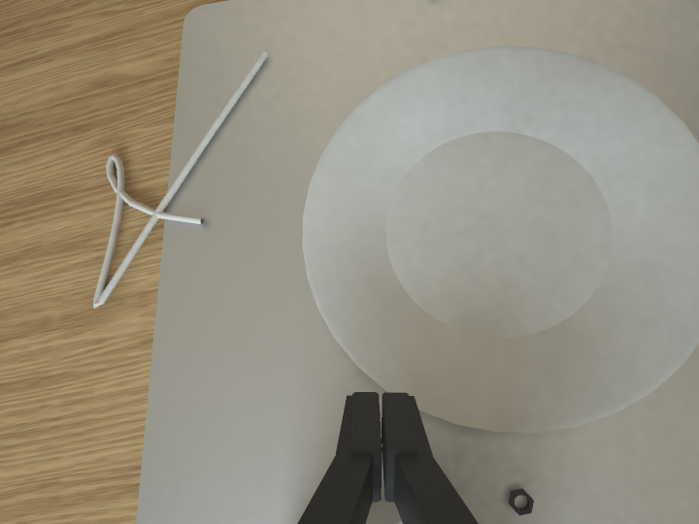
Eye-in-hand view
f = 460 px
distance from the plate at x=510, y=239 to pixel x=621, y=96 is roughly 9.3 cm
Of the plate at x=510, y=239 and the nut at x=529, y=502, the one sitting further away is the plate.
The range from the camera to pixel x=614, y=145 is 24.2 cm.
